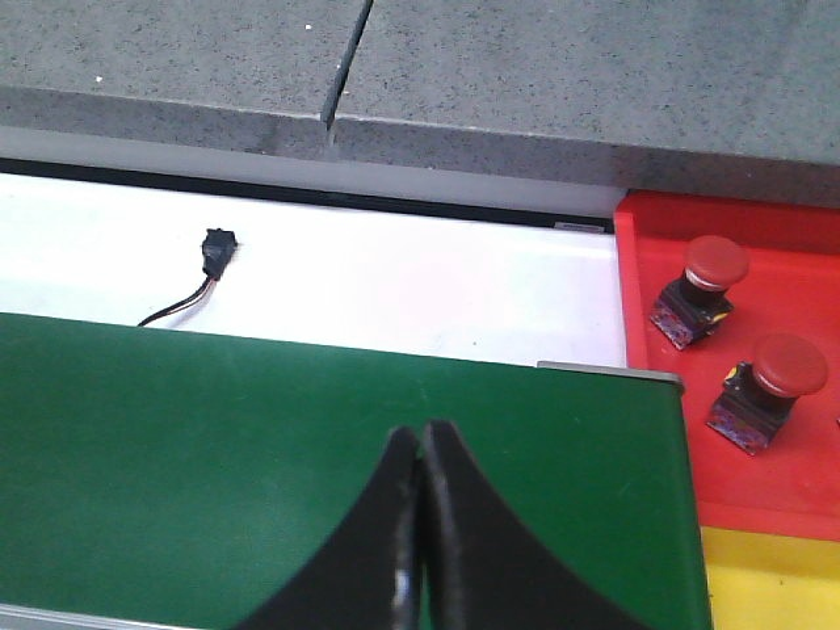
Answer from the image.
If the yellow tray at pixel (771, 583) were dragged vertically to the bottom of the photo, would the bottom-left quarter contain it? no
Pulling the yellow tray at pixel (771, 583) toward the side edge of the photo it's closest to: right or left? right
If you stood in front of the camera looking at it, would the red tray at pixel (782, 491) be on your left? yes
